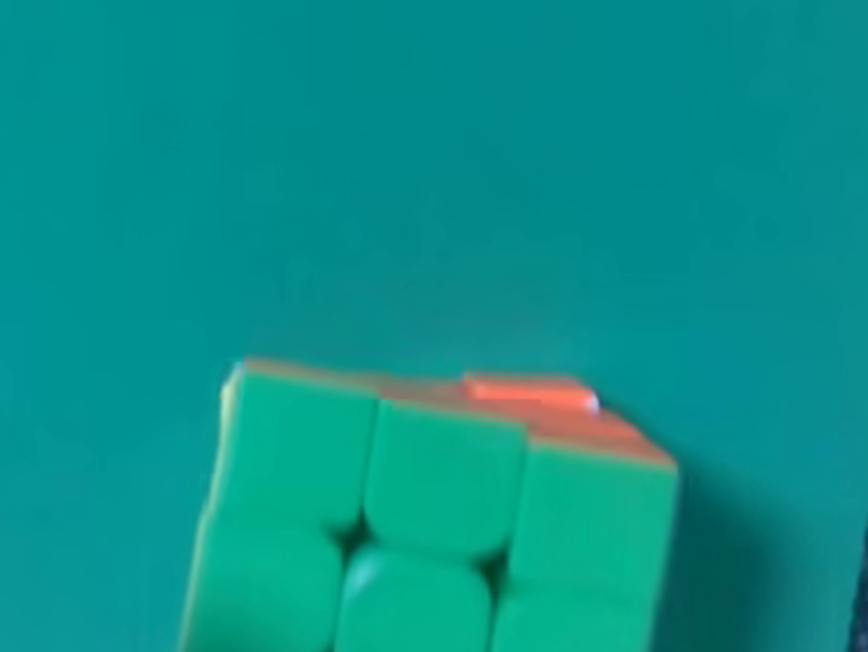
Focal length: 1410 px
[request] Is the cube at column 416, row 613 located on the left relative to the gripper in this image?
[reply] no
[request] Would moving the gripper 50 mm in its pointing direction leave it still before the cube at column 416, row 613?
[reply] no
